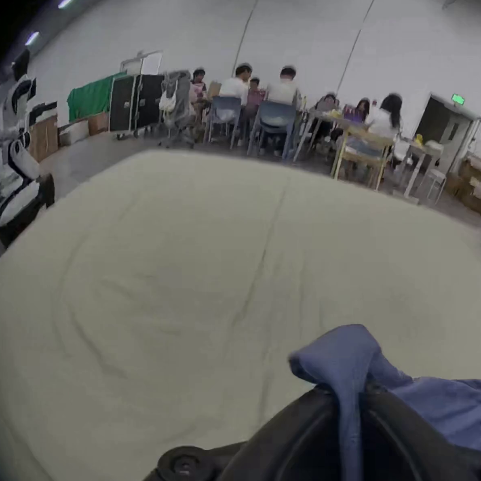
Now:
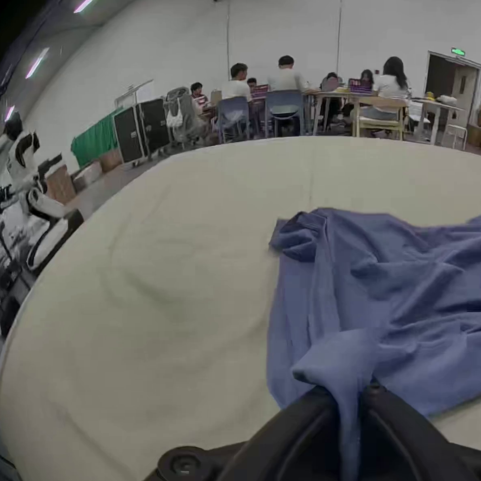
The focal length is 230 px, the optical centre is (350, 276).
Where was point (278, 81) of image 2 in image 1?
[276, 91]
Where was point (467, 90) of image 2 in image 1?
[456, 138]
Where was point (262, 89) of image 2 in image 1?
[259, 95]
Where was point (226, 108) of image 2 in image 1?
[220, 105]
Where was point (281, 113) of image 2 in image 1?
[270, 124]
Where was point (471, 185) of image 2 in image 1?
[432, 261]
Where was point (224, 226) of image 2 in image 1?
[168, 283]
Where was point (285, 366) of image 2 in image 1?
hidden
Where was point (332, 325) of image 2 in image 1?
hidden
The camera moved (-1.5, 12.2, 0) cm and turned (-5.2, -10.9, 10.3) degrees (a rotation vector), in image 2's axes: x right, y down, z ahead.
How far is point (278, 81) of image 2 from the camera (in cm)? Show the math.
Same point in image 1: (276, 91)
Lens distortion: too large to triangulate
Estimated depth ~ 196.8 cm
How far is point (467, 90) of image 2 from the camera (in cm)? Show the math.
Same point in image 1: (456, 138)
Lens distortion: too large to triangulate
Estimated depth ~ 425.7 cm
